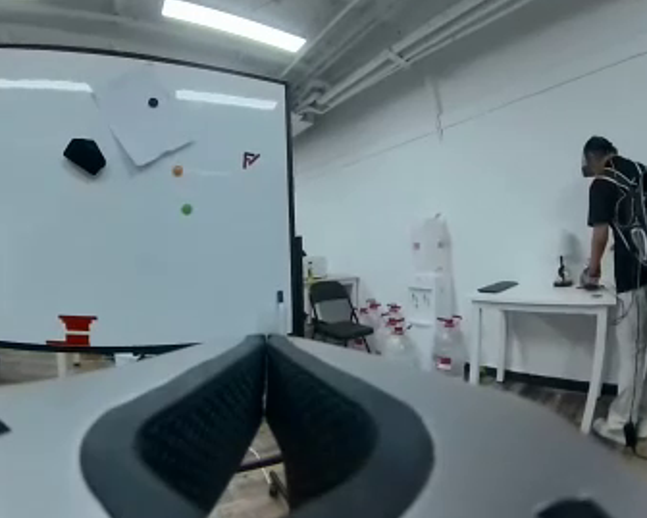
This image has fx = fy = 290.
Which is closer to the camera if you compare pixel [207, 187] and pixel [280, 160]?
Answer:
pixel [207, 187]
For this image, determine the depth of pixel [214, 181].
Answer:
84.2 centimetres
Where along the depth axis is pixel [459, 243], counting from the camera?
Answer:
268.2 centimetres
